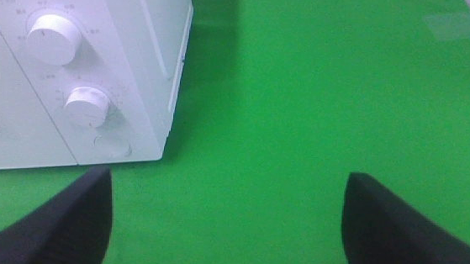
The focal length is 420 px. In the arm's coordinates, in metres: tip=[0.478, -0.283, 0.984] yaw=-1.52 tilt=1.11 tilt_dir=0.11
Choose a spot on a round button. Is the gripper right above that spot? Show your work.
Round button: pixel (54, 39)
Going straight down, the gripper lands: below the picture
Offset right in the picture ≈ -0.141 m
Offset up in the picture ≈ 0.187 m
Picture right, in the arm's axes = (cos(yaw), sin(yaw)) = (cos(-1.52), sin(-1.52)) = (0.051, -0.999)
Picture up, in the arm's axes = (-sin(yaw), cos(yaw)) = (0.999, 0.051)
Move = offset right × picture right + offset up × picture up = -0.141 × (0.051, -0.999) + 0.187 × (0.999, 0.051) = (0.180, 0.150) m
Goal = tip + move = (0.478, -0.283) + (0.180, 0.150) = (0.658, -0.133) m
Distance to move = √(0.180² + 0.150²) = 0.234 m
Lined up (within 0.02 m)? 0.234 ≥ 0.02, so no
